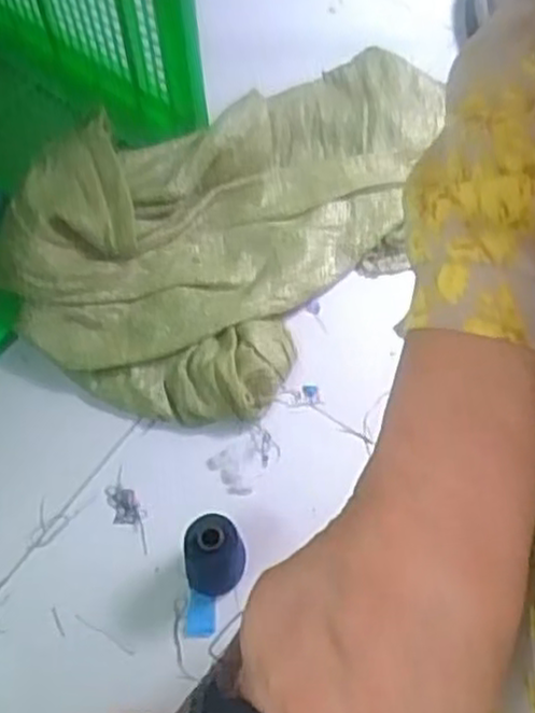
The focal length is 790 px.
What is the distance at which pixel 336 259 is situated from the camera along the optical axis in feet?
3.177

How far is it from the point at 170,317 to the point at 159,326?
17mm

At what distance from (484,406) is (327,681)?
98 mm

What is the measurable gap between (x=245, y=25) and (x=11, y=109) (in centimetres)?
36.9

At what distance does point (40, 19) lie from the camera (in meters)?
1.057

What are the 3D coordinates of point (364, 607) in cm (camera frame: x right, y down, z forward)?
(3.0, 7.7, 23.5)

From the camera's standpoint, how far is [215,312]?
2.966 feet

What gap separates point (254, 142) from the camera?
1.001 metres

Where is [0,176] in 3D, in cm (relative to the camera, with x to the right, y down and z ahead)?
(-34.9, -23.4, 108.8)

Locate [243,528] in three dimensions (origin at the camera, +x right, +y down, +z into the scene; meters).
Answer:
(-0.026, 0.188, 0.853)

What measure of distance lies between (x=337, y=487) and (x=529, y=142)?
63.5 centimetres

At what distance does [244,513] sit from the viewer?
0.853 meters

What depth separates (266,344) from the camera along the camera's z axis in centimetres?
89.6

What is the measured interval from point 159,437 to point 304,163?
402mm

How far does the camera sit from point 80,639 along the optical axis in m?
0.787

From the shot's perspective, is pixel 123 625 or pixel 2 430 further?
pixel 2 430

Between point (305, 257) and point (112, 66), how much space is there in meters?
0.349

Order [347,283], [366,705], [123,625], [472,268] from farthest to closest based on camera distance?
[347,283] → [123,625] → [472,268] → [366,705]

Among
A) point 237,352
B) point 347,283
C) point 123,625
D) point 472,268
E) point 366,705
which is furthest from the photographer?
point 347,283

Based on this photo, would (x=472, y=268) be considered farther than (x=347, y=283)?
No

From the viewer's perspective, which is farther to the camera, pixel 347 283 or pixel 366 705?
pixel 347 283

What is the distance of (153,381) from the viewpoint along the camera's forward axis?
88.3 centimetres

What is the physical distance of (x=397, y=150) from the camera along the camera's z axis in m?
1.031
